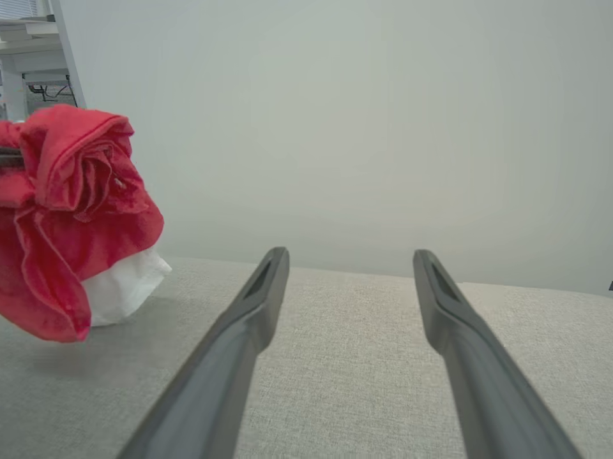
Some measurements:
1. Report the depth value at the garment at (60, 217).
25.0 cm.
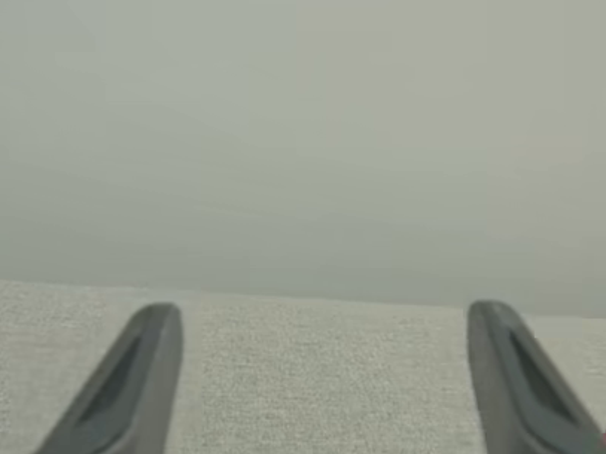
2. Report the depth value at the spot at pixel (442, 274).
73.4 cm.
